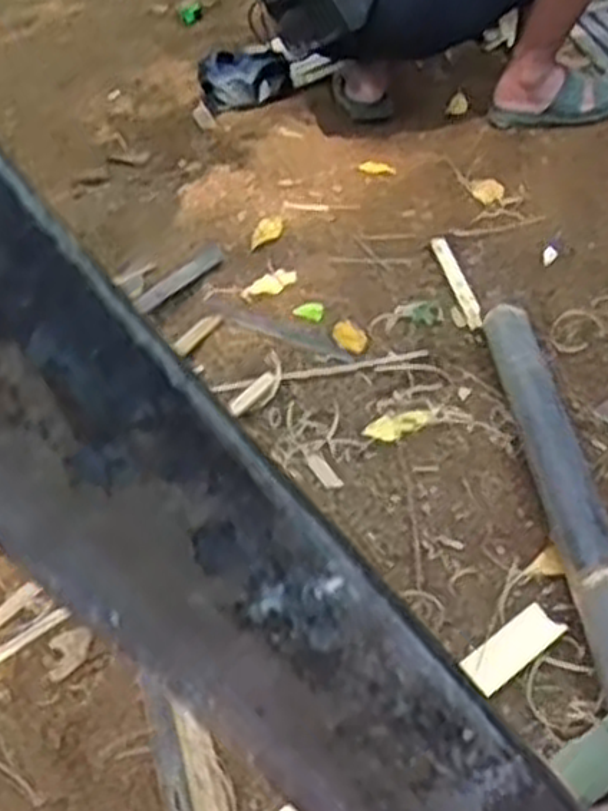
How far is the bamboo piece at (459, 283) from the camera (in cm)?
154.8
